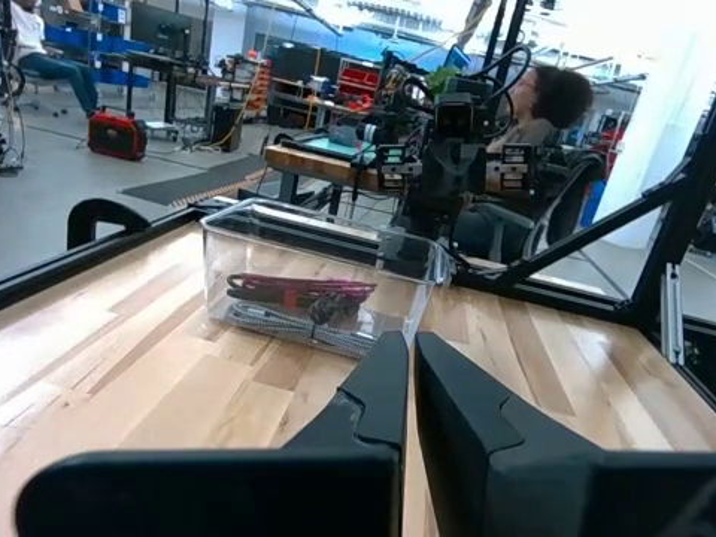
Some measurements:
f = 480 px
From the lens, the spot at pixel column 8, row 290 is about 17.8 inches away.
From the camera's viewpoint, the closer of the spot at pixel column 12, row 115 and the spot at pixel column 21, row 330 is the spot at pixel column 21, row 330.
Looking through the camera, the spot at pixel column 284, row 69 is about 197.5 inches away.
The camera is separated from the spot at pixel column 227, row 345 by 18.3 inches.
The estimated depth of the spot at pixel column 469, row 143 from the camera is 23.2 inches.
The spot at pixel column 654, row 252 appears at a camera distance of 27.7 inches.
